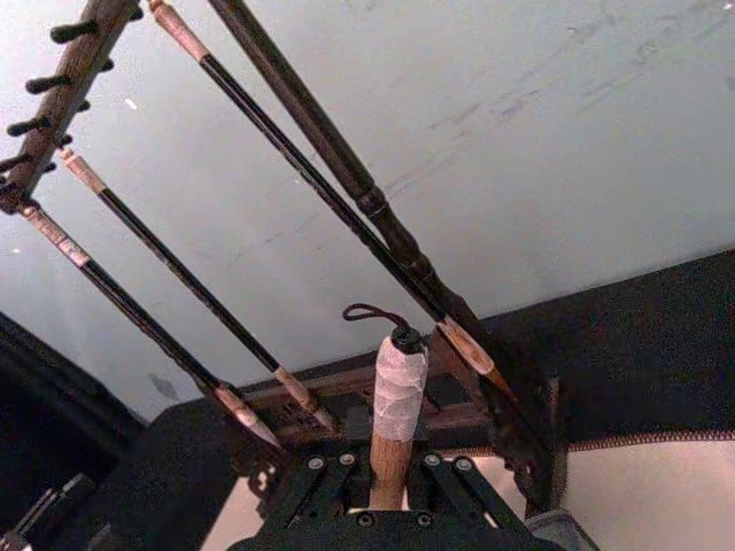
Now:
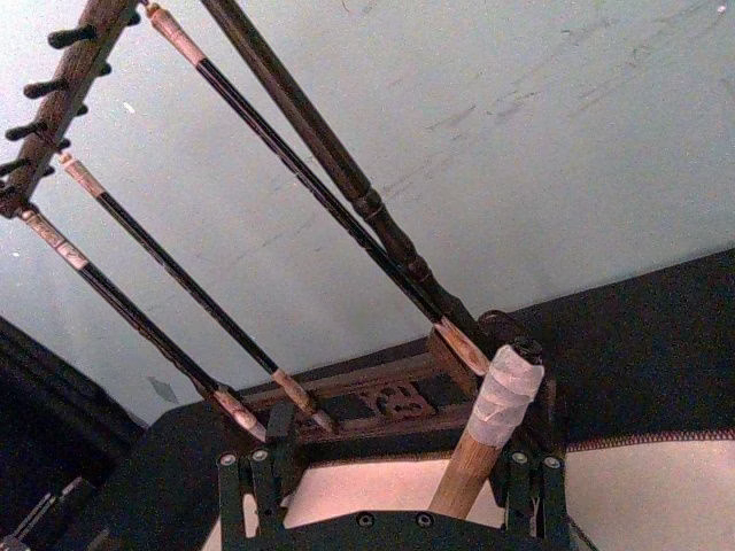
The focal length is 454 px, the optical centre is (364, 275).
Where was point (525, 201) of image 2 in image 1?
[528, 199]
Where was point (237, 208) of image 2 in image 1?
[238, 205]
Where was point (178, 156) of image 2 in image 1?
[180, 153]
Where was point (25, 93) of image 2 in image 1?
[27, 88]
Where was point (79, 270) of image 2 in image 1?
[81, 266]
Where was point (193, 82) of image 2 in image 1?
[196, 78]
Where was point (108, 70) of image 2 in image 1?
[110, 65]
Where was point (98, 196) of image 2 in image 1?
[99, 193]
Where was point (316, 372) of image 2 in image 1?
[318, 370]
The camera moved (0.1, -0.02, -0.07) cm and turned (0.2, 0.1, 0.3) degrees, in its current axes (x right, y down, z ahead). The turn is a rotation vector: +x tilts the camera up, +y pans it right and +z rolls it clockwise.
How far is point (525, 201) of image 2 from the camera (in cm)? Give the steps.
Match in image 1: (528, 199)
Lens distortion: small
Corrected for the turn = (528, 199) rotated by (-0.2, -0.1, -0.3) degrees = (527, 200)
Shift in x = 527 - 525 = 2 px, too small to triangulate
Estimated depth ≈ 35.3 cm
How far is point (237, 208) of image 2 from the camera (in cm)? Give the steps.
Match in image 1: (238, 205)
Lens distortion: small
Corrected for the turn = (238, 205) rotated by (-0.2, -0.1, -0.3) degrees = (237, 207)
Shift in y = 207 - 208 = -1 px, too small to triangulate
Estimated depth ≈ 46.7 cm
